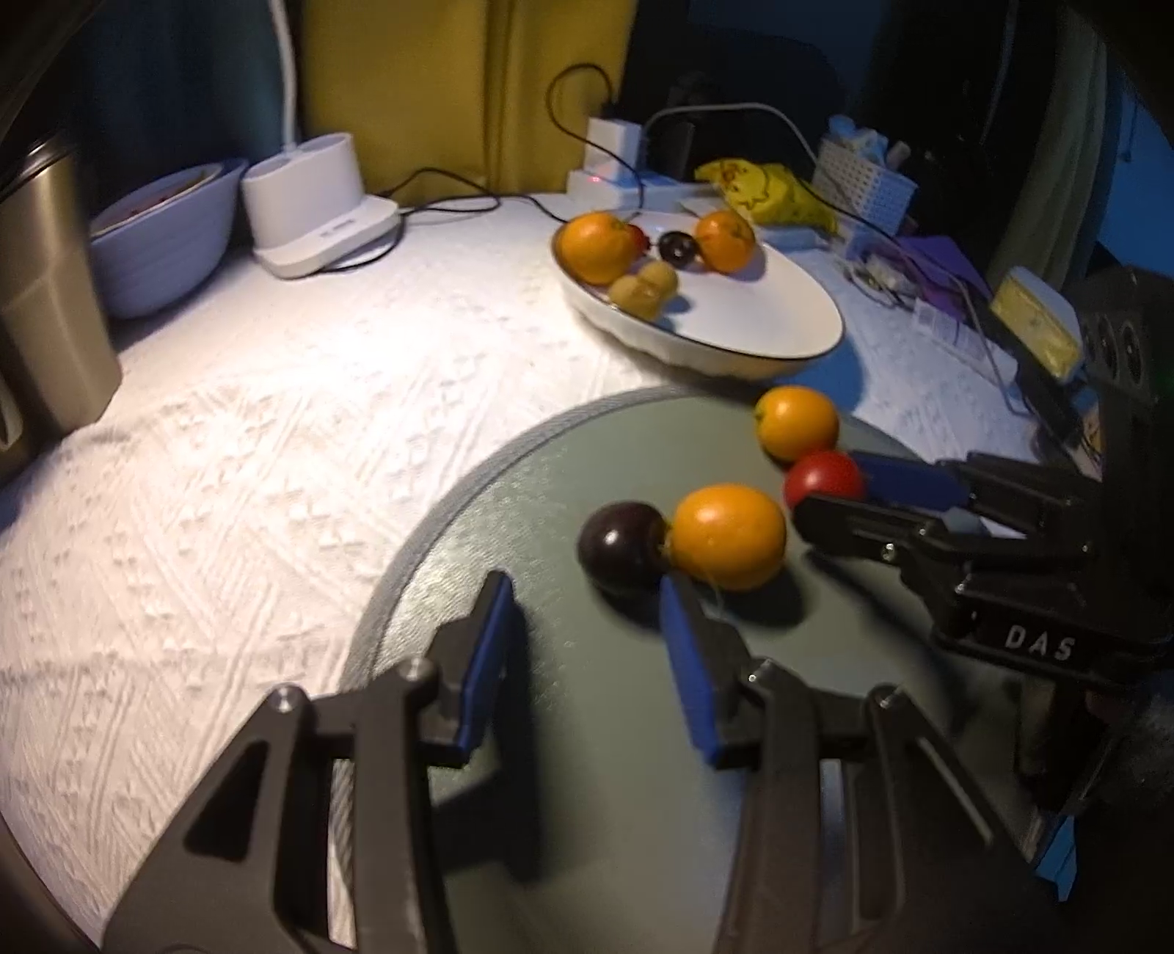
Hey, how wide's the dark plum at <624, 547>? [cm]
2.4 cm.

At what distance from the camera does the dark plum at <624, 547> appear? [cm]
12.1 cm.

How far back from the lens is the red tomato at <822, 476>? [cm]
14.7 cm.

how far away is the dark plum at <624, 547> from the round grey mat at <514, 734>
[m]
0.061 m.

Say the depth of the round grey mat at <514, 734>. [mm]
107 mm.

